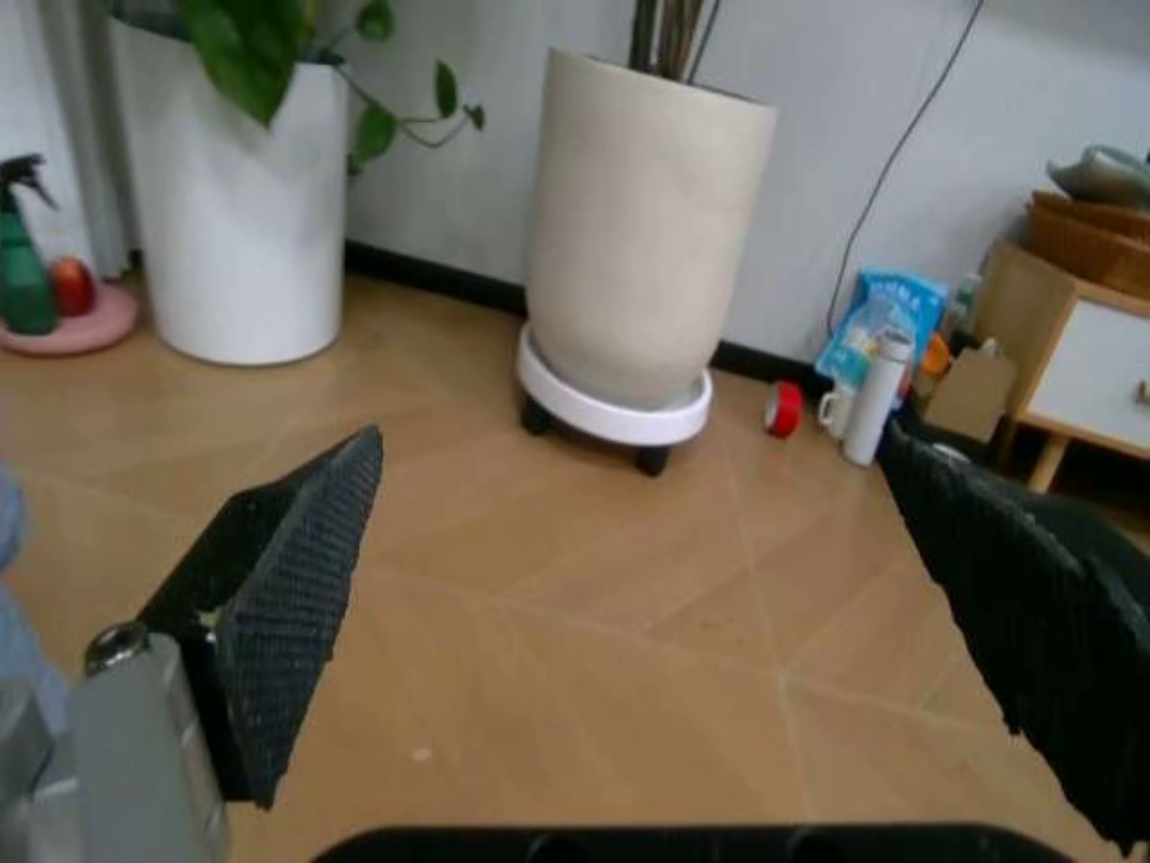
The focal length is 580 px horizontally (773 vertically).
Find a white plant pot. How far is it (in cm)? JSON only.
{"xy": [638, 234], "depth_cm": 94.1}
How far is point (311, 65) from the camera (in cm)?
100.2
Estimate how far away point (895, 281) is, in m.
1.376
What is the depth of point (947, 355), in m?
1.305
